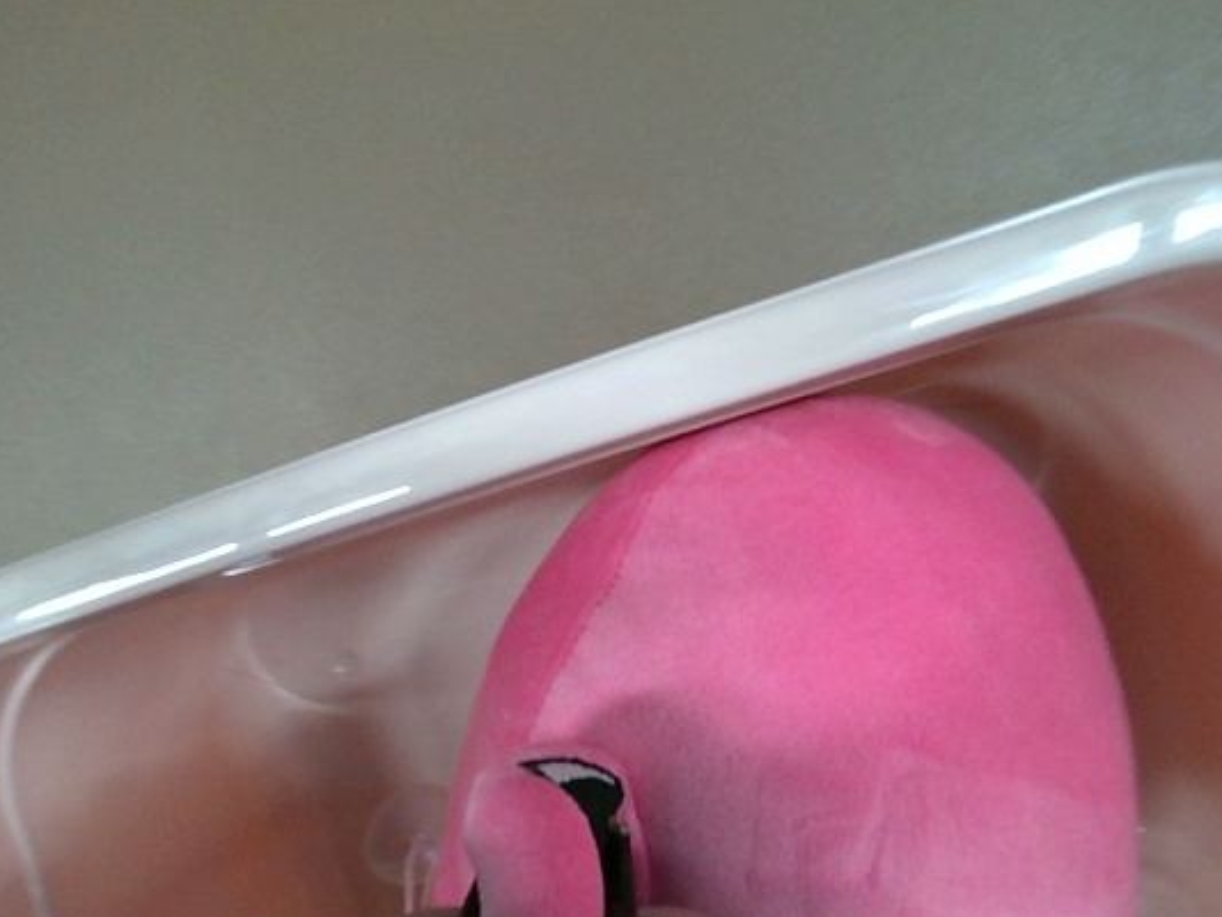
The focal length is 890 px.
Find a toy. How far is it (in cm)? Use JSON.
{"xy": [867, 684], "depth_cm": 15.8}
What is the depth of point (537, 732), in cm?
15.6
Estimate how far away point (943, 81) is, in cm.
24.4
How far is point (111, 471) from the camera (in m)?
0.294
